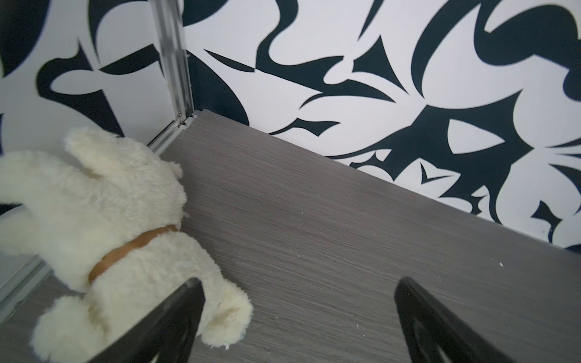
[INFO] estimated depth of the white plush toy: 18.5cm
[INFO] left/right shift for the white plush toy: left by 19.0cm
